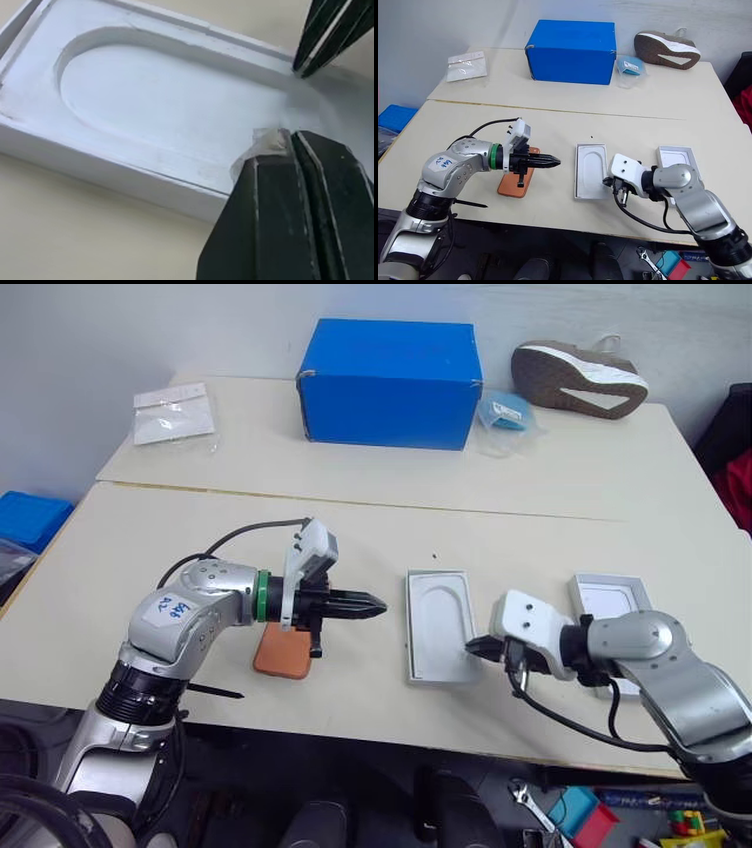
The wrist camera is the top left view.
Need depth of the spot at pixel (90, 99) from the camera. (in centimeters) 21.4
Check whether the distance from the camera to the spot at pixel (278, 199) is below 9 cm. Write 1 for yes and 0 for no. 1
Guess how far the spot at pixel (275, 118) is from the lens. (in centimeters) 22.9
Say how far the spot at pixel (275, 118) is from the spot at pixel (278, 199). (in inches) 6.4
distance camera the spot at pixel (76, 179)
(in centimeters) 19.9
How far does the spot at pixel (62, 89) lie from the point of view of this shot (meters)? 0.214
